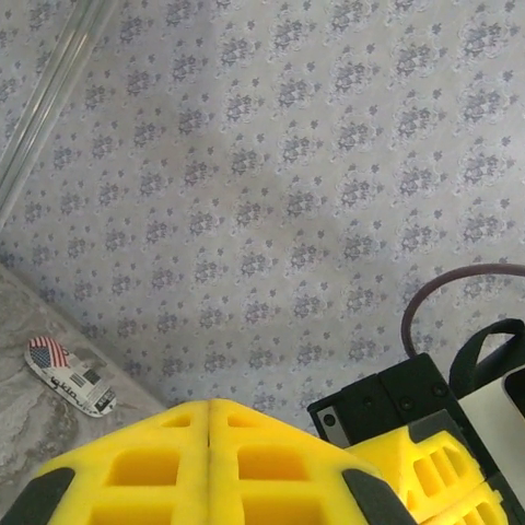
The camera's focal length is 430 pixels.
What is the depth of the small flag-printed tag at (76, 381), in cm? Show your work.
True span ≈ 16.5 cm
Edge pixels: (28, 343), (112, 410)
Apparent span = √((112 − 28)² + (410 − 343)²) = 107 px
Depth = focal length × true span / apparent span = 430 × 16.5 / 107 = 66.3 cm
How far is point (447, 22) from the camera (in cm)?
59.4
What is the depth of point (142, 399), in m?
0.754
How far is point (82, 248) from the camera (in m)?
0.842
